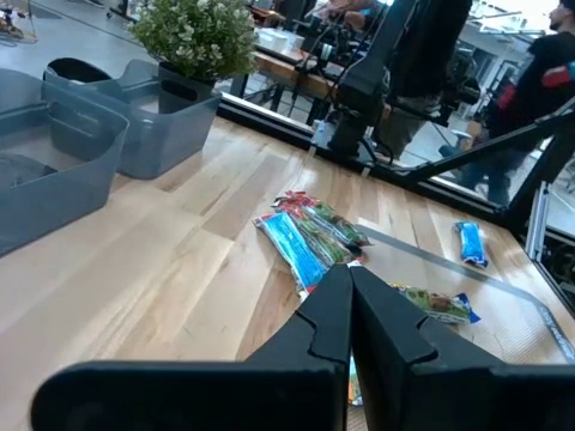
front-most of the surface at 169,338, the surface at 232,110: the surface at 169,338
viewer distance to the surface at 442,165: 28.5 inches
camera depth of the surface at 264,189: 21.1 inches
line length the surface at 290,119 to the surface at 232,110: 4.9 inches
